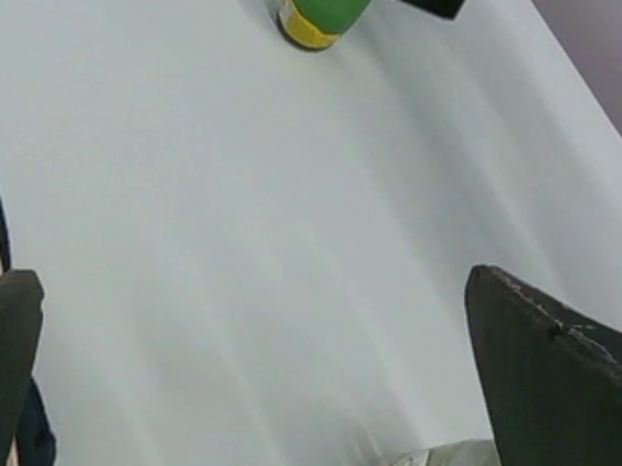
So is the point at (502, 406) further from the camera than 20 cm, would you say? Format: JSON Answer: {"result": false}
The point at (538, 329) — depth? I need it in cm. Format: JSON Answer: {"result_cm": 11.5}
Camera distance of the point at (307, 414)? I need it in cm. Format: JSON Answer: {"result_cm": 53.3}
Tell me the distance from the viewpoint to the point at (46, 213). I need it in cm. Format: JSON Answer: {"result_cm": 50.2}
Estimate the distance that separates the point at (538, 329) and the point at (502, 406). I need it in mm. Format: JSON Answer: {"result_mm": 23}
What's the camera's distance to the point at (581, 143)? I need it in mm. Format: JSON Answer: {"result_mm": 779}
